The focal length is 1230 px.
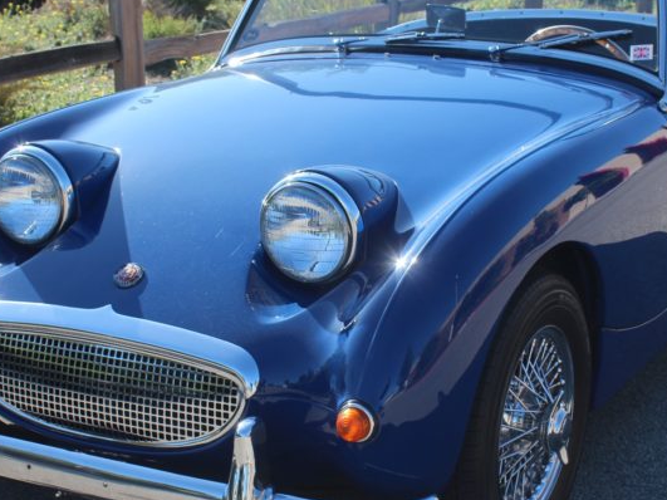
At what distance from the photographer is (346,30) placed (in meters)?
4.25

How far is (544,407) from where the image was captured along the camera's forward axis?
9.79ft

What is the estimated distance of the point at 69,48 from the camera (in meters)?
6.38

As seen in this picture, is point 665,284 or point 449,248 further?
point 665,284

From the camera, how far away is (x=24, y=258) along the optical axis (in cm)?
296

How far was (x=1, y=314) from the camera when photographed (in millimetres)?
2761

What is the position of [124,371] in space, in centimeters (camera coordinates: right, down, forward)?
(-44, 26, 264)

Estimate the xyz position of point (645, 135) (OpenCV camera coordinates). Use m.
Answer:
(0.85, -0.32, 3.38)

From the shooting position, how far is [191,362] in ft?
8.35

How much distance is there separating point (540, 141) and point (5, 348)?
1.38 metres

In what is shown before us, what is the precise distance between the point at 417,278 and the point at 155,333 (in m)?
0.56

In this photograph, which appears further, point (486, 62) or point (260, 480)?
point (486, 62)

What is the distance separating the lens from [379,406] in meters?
2.44

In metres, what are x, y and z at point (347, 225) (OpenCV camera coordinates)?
(0.03, -0.05, 2.59)

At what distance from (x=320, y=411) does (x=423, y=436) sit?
0.72 ft

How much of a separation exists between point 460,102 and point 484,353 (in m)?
0.97

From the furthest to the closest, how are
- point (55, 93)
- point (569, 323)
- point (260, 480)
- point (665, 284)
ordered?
point (55, 93)
point (665, 284)
point (569, 323)
point (260, 480)

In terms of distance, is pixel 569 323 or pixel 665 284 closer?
pixel 569 323

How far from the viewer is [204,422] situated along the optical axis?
8.50 feet

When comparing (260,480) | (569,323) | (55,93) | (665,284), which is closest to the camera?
(260,480)

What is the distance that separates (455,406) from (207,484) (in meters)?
0.53

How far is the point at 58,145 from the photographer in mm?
3123

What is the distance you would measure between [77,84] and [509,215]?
5.89 metres
